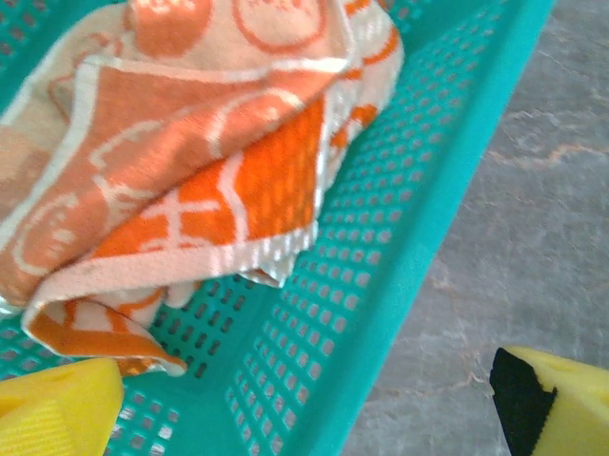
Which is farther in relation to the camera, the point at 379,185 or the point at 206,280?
the point at 206,280

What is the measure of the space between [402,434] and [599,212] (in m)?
0.228

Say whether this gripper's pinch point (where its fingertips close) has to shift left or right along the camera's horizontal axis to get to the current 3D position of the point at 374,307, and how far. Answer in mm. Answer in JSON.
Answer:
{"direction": "right", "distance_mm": 27}

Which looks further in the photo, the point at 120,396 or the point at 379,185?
the point at 379,185

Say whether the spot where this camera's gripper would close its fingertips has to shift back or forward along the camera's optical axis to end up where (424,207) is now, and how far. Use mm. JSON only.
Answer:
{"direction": "forward", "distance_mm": 55}

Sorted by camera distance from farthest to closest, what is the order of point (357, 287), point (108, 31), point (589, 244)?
point (589, 244)
point (108, 31)
point (357, 287)

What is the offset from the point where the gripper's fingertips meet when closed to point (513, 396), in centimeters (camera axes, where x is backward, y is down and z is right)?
(0.9, 0.4, 4.8)

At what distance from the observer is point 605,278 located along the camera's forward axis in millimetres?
284

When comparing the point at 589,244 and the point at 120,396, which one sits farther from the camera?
the point at 589,244

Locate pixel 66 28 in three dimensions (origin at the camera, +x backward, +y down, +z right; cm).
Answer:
(-22.5, -12.2, -14.2)

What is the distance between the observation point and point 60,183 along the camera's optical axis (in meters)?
0.177

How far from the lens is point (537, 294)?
272 mm

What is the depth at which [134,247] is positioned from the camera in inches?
6.73

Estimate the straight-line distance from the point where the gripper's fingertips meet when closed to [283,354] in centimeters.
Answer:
9.1

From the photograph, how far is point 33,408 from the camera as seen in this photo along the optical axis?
2.66 inches

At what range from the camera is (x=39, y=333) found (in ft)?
0.558

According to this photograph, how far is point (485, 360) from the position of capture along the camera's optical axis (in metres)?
0.260

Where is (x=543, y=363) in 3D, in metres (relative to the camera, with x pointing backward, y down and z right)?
(-0.079, 0.029, 0.052)

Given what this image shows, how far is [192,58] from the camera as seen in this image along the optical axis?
0.185m

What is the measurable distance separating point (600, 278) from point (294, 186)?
0.843 ft

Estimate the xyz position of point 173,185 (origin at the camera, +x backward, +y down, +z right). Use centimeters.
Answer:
(-17.5, -2.0, -5.9)

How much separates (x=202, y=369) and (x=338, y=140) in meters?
0.155

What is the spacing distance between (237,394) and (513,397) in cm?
14.7

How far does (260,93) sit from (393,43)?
4.87 inches

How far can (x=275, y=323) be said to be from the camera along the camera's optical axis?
0.205 m

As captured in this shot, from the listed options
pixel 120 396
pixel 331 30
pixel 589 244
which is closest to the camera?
pixel 120 396

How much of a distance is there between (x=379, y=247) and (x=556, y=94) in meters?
0.244
